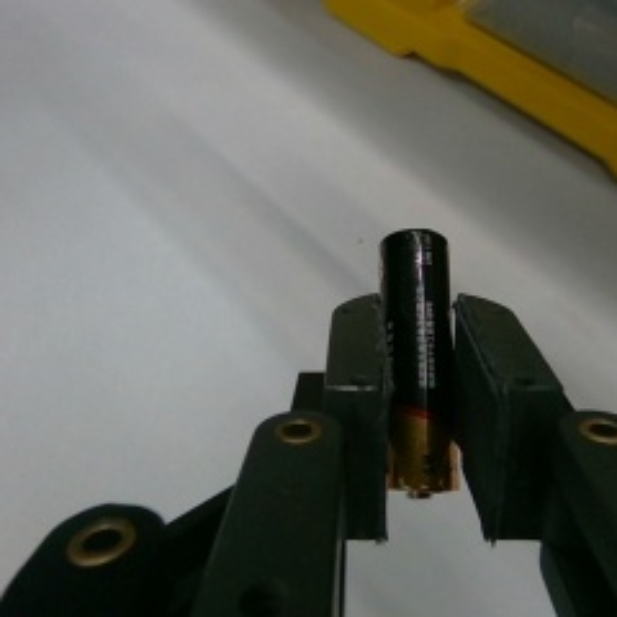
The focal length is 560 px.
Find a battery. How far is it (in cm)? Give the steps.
Location: (415, 304)
Endpoints: (415, 229), (419, 497)
Span in the image = √((419 - 415)² + (497 - 229)²) = 268 px
Real span ≈ 4.2 cm
Distance from the camera = focal length × real span / span in the image = 560 × 4.2 / 268 = 8.8 cm
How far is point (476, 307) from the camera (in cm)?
9.6
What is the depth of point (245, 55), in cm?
26.3
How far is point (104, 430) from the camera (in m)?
0.17
